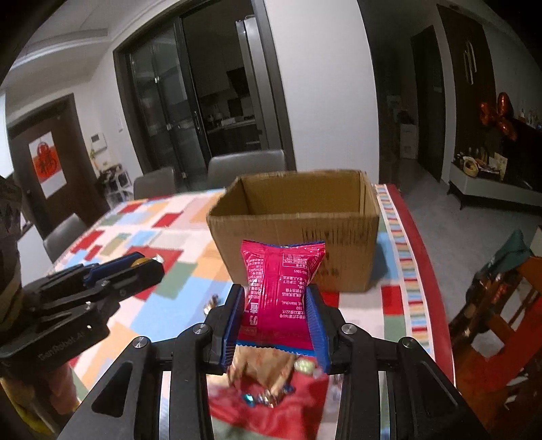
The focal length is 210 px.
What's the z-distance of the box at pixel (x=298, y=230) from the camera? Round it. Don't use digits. twenty-five centimetres
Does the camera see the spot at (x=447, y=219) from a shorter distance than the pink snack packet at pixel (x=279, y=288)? no
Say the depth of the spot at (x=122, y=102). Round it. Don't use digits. one hundred thirty-three centimetres
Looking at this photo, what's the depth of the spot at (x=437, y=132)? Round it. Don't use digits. one hundred eighty-seven centimetres
